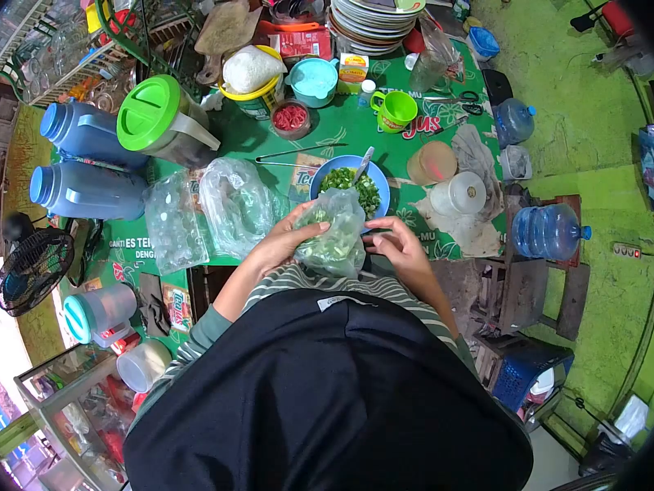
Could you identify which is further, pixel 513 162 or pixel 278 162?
pixel 513 162

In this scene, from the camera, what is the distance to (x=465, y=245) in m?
0.590

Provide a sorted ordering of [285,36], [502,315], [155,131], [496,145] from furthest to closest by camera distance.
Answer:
1. [502,315]
2. [496,145]
3. [285,36]
4. [155,131]

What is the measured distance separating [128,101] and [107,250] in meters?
0.508

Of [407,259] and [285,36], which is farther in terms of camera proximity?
[285,36]

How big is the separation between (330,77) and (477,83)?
480mm

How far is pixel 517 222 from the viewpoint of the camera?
3.299ft

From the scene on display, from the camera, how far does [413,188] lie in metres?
0.579

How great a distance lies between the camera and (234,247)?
51.0 centimetres

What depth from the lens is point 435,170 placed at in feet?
1.579

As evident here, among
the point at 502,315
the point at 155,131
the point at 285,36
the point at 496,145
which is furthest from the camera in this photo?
the point at 502,315

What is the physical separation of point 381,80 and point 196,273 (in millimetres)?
726

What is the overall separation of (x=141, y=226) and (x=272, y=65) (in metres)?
0.541

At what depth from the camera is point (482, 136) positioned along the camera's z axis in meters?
0.570

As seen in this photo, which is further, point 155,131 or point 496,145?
point 496,145

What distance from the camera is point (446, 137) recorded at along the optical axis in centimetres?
56.4

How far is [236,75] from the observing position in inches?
14.94

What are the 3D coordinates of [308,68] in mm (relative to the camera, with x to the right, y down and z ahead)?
(-37, -403, 472)

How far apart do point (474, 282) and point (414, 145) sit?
122.2 centimetres

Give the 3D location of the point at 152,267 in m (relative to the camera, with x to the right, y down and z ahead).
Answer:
(-0.480, 0.065, 0.575)

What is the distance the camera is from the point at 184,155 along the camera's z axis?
1.664 feet

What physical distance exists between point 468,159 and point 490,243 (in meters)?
0.234

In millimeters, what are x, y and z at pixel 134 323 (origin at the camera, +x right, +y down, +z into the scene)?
(-592, 249, 587)
